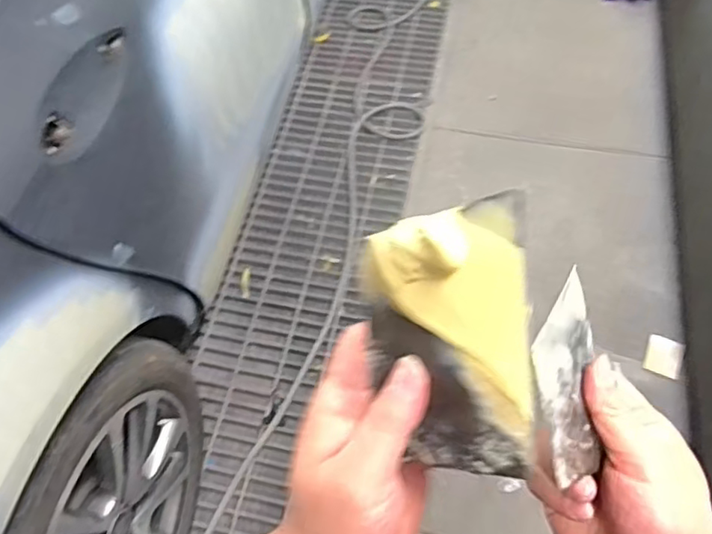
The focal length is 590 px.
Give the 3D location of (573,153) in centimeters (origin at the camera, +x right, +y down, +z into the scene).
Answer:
(62.8, -32.9, 172.3)

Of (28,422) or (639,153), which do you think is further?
(639,153)

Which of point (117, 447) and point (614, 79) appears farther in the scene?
point (614, 79)

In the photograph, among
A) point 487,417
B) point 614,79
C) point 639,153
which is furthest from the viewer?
point 614,79

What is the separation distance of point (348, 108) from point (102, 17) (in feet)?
3.896

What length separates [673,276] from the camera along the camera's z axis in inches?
60.09

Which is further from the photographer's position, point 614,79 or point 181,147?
point 614,79

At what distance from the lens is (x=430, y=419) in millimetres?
269

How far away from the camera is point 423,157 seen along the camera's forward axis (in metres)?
1.815

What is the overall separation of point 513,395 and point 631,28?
6.803ft

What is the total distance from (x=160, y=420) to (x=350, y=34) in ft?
4.926

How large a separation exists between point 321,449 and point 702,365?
4.402ft

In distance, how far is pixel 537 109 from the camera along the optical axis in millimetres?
1849

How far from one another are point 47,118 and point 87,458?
1.625 feet

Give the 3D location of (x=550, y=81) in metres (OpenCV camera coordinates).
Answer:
(0.622, -0.593, 1.899)

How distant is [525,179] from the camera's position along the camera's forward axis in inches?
67.19

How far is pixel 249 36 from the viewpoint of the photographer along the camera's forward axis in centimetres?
116.4

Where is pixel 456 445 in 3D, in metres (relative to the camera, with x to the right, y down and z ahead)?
(0.045, 0.080, 0.266)

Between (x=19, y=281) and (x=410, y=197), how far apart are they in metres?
1.252

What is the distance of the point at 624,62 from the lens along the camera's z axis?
188.2 cm

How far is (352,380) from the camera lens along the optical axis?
0.910 feet

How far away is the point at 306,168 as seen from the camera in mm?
1816

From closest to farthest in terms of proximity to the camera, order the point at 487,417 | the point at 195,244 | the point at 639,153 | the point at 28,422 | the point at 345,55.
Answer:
the point at 487,417
the point at 28,422
the point at 195,244
the point at 639,153
the point at 345,55
